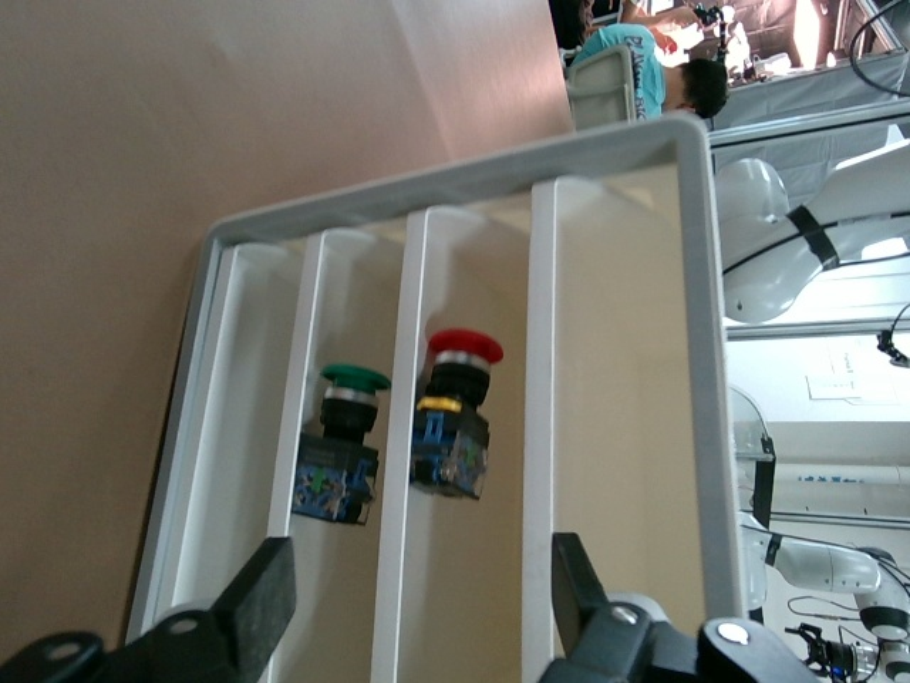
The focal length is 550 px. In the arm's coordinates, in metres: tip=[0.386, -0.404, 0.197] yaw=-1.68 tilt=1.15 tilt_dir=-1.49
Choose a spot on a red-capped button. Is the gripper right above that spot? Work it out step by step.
Red-capped button: pixel (472, 342)
Going straight down, the gripper lands at: (32, 507)
Gap right in the picture ≈ 0.099 m
Gap up in the picture ≈ 0.073 m
Picture right, in the arm's axes = (cos(yaw), sin(yaw)) = (cos(-1.68), sin(-1.68)) = (-0.109, -0.994)
Picture up, in the arm's axes = (-sin(yaw), cos(yaw)) = (0.994, -0.109)
Move = gap right × picture right + gap up × picture up = 0.099 × (-0.109, -0.994) + 0.073 × (0.994, -0.109) = (0.062, -0.106) m
Goal = tip + move = (0.386, -0.404) + (0.062, -0.106) = (0.448, -0.510) m
Length of the move = √(0.062² + (-0.106)²) = 0.123 m
Lined up (within 0.02 m)? 0.123 ≥ 0.02, so no
